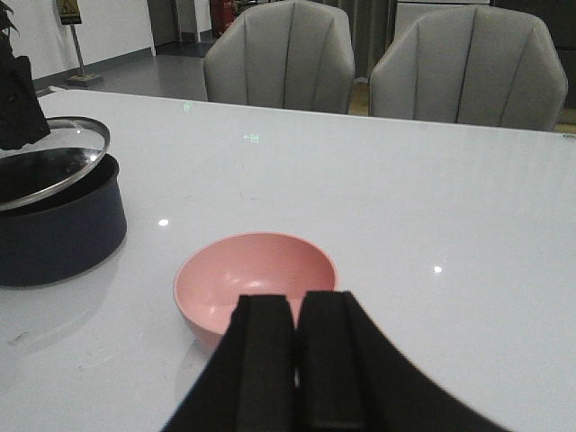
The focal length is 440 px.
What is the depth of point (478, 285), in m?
0.45
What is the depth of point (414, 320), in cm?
40.3
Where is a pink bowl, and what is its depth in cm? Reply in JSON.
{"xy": [253, 263], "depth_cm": 42.6}
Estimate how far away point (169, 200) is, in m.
0.60
